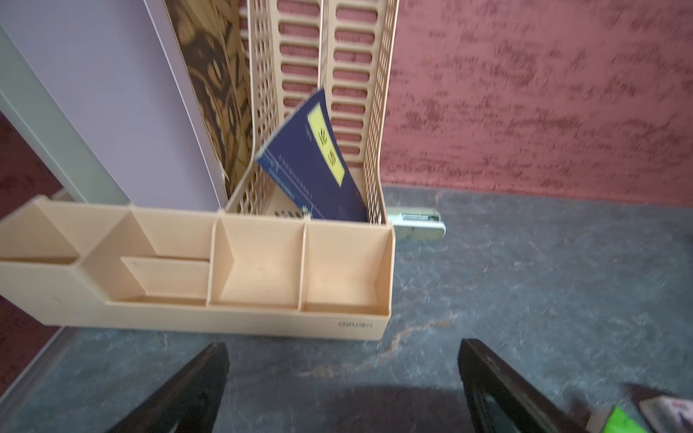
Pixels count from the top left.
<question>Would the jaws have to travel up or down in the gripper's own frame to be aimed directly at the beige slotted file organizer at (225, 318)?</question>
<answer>Move down.</answer>
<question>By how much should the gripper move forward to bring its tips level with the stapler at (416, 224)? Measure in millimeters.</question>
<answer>Around 238 millimeters forward.</answer>
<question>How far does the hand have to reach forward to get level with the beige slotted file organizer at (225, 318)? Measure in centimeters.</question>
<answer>9 centimeters or so.</answer>
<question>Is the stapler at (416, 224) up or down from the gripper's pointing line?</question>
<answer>Shift down.</answer>
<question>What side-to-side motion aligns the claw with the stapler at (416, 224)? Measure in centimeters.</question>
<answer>It's 10 centimeters right.</answer>
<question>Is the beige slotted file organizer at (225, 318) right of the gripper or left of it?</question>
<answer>My answer: left.</answer>
